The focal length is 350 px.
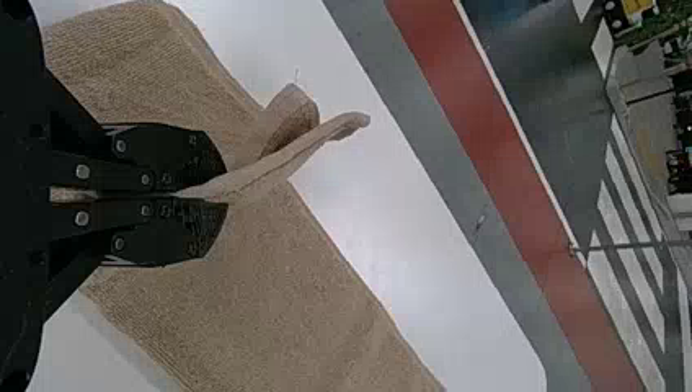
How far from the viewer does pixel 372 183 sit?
1.344 feet

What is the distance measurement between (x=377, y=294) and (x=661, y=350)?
201.07 inches

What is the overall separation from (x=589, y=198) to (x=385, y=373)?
388.3 centimetres

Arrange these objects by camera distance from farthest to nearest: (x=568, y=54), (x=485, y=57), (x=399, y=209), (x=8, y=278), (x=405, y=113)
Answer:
(x=568, y=54)
(x=485, y=57)
(x=405, y=113)
(x=399, y=209)
(x=8, y=278)

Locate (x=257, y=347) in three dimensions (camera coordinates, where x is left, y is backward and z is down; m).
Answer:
(0.070, -0.277, 0.120)

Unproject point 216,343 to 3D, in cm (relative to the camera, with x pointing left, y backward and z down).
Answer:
(9.4, -25.5, 10.8)

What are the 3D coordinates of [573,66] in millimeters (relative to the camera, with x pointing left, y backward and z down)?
(-2699, -4153, -1524)

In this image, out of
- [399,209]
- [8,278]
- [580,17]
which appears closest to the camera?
[8,278]

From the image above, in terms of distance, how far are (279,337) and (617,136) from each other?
19.654 ft

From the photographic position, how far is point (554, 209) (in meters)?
2.85

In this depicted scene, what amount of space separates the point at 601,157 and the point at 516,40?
1.95 metres

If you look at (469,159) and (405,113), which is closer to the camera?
(405,113)

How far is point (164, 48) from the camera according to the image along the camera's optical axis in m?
0.27

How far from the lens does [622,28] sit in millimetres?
6303

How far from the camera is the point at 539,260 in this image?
2502 mm

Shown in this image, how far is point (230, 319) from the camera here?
0.27 meters

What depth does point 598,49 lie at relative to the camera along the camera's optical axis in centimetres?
529.3

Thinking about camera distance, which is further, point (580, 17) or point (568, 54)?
point (580, 17)

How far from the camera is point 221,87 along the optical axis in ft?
0.98

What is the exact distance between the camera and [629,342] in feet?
10.67

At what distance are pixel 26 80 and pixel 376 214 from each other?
1.098ft

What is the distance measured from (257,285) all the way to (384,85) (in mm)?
1651
